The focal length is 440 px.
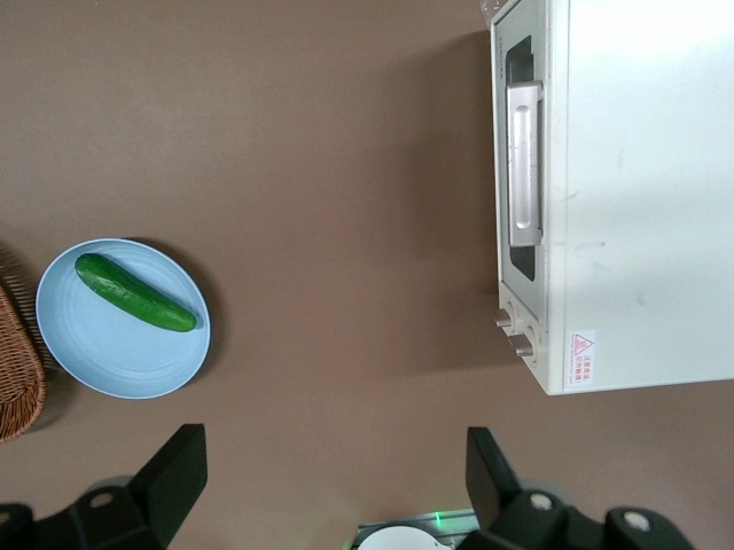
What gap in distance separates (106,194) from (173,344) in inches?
8.34

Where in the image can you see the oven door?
[505, 173]

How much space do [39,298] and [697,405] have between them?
0.93m

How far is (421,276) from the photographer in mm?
587

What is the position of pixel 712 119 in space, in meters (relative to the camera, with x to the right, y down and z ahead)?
(0.263, -0.121, 0.338)

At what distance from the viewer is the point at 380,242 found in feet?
1.88

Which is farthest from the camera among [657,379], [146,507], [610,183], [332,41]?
[332,41]

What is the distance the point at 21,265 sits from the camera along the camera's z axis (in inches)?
22.45

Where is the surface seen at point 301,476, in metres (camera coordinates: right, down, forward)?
(-0.109, 0.308, 0.676)

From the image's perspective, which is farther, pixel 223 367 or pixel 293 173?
pixel 223 367

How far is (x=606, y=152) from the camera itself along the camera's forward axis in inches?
13.54

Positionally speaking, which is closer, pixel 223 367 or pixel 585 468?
pixel 223 367

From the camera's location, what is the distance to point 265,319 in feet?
1.97

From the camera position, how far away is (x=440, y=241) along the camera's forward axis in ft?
1.88

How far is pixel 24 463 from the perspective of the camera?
0.66 meters

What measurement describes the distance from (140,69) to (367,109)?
26.7 centimetres

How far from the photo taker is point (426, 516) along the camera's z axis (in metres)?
0.70

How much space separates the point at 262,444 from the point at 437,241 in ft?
1.30
